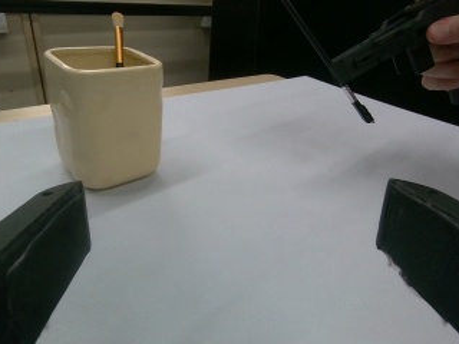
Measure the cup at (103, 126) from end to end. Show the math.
Real span ≈ 13.5 cm
Endpoints: (103, 46), (103, 187)
Apparent span = 187 - 46 = 141 px
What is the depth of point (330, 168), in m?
0.36
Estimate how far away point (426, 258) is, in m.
0.07
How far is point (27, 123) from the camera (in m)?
0.39
